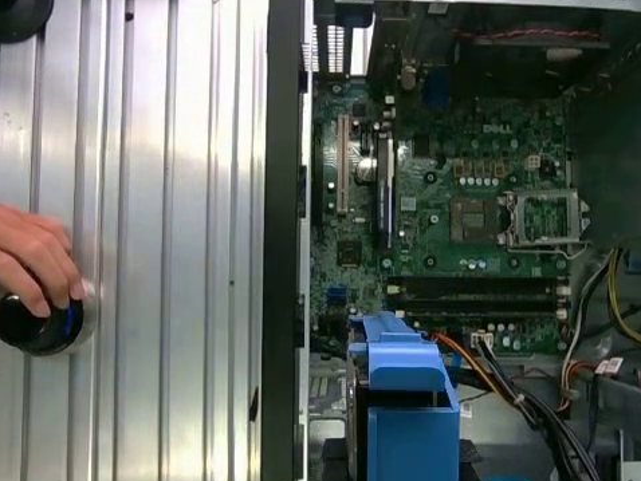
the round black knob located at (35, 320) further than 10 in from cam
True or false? true
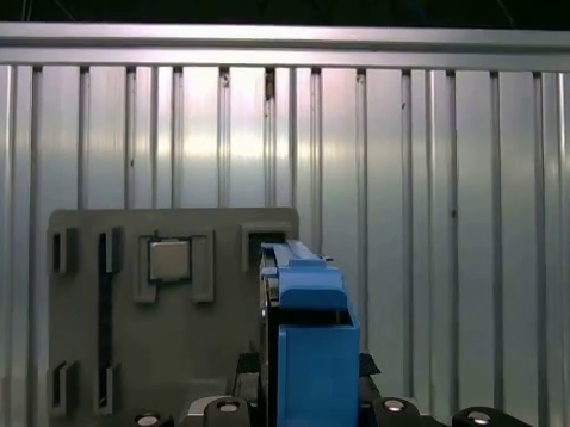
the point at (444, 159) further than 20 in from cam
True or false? false
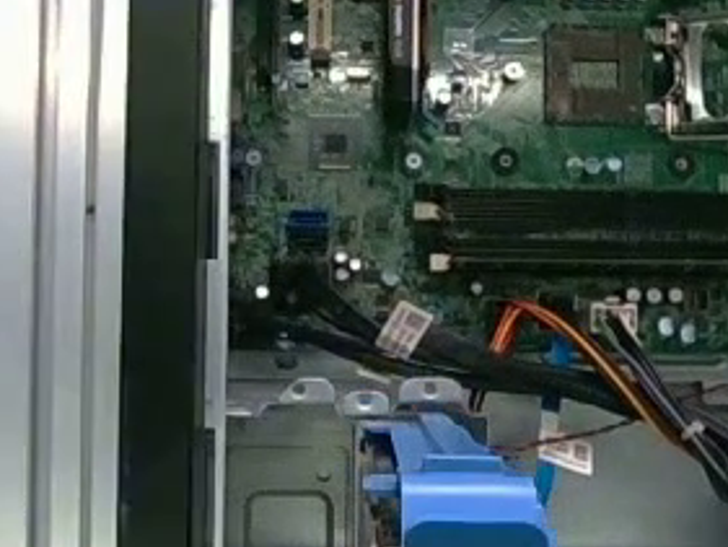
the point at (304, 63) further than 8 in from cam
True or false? true
